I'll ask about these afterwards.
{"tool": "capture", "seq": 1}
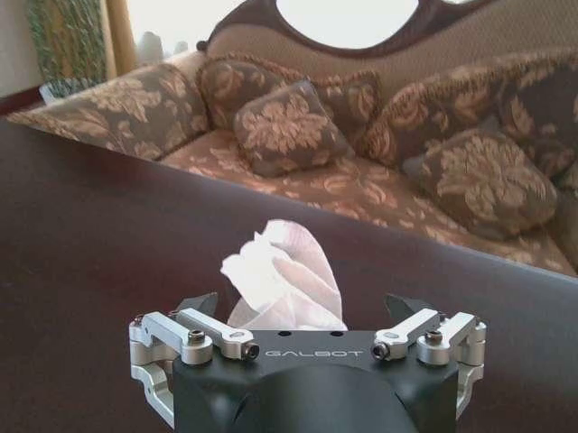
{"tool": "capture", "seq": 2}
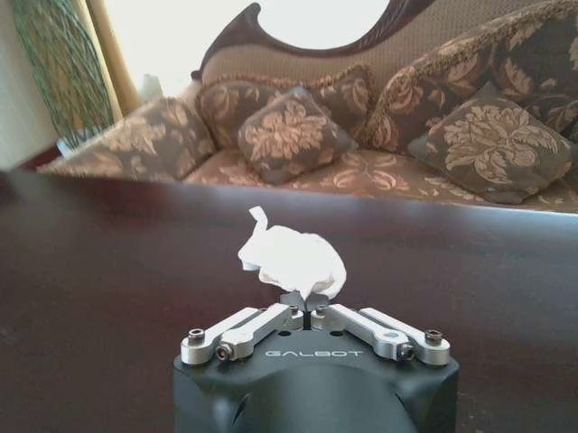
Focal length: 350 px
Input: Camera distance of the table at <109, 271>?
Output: 32.5 centimetres
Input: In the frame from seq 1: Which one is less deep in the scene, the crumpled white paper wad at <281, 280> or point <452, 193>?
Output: The crumpled white paper wad at <281, 280>
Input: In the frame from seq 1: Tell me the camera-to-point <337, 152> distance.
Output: 117.4 centimetres
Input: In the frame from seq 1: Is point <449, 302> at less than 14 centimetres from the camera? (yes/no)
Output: No
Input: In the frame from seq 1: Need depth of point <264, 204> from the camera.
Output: 37.4 centimetres
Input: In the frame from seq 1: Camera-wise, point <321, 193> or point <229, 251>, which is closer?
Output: Point <229, 251>
